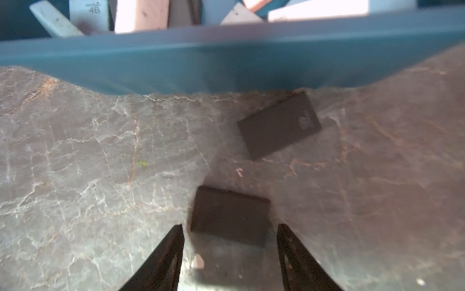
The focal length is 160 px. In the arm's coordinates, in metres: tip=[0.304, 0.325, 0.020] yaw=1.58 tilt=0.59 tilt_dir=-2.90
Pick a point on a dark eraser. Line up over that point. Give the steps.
Dark eraser: at (230, 215)
Spot straight below the gripper: (230, 234)
Offset right in the image ≈ -0.001 m
Offset up in the image ≈ 0.010 m
Image right, in the arm's axes = (cos(yaw), sin(yaw)) = (cos(1.58), sin(1.58)) = (-0.009, 1.000)
Image up, in the arm's axes = (-sin(yaw), cos(yaw)) = (-1.000, -0.009)
Move = offset right · image right + offset up · image up = -0.001 · (-0.009, 1.000) + 0.010 · (-1.000, -0.009) = (-0.010, -0.001) m
New position = tip + move = (0.304, 0.325) + (-0.010, -0.001) = (0.294, 0.324) m
Length of the move = √((-0.010)² + (-0.001)²) = 0.010 m
Lined up before the move (within 0.02 m)? 0.010 < 0.02, so yes
